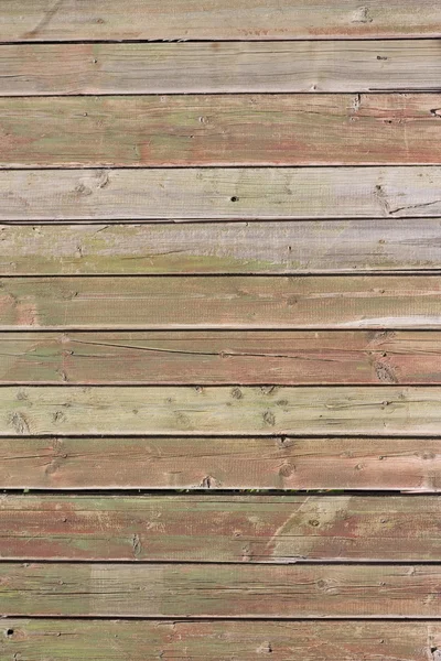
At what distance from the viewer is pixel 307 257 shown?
2.50 metres

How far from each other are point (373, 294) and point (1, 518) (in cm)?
172

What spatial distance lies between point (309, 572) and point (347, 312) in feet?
3.38

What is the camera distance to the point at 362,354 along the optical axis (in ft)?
8.11

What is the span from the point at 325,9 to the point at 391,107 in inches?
19.6

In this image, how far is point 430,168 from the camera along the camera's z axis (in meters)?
2.52

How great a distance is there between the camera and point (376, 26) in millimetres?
2570

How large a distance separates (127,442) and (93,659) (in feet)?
2.77

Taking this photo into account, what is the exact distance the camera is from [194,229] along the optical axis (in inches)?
99.1

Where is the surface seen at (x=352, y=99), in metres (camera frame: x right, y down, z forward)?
(0.54, -0.94, 2.55)

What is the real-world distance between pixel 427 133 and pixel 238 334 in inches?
44.0

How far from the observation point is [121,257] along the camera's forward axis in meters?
2.52

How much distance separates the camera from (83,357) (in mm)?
2498

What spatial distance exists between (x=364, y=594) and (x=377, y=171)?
168 centimetres

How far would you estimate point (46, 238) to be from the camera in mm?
2533

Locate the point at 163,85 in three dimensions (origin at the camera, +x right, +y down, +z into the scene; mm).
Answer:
(-234, -1010, 2568)

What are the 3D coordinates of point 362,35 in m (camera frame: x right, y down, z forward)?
(0.58, -1.21, 2.57)

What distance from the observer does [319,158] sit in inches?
99.5
